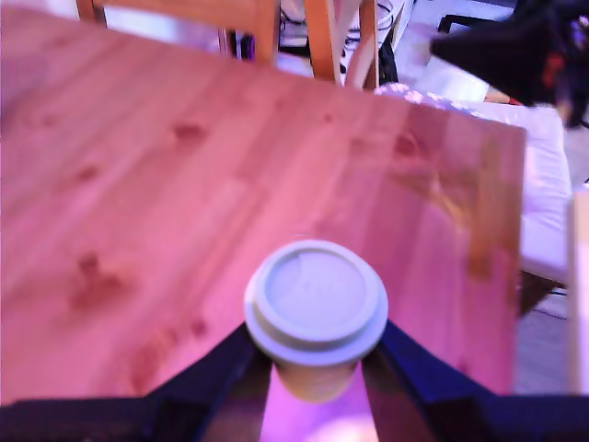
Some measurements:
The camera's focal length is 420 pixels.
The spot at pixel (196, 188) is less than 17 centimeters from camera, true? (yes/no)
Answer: no
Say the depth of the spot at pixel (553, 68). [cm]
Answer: about 28.9 centimeters
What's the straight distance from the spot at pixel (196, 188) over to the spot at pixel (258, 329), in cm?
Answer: about 31.2 centimeters
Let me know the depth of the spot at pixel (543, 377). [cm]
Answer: about 99.2 centimeters
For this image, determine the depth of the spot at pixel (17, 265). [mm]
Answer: about 327 millimeters
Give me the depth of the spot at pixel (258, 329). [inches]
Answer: about 3.7 inches
